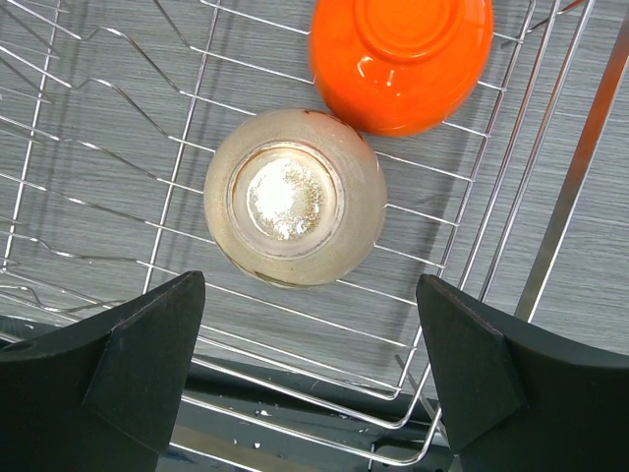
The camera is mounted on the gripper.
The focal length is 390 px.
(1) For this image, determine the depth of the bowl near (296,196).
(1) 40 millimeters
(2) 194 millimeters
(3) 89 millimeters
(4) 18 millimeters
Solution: 2
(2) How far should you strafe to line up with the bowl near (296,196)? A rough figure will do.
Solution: 7 millimeters to the left
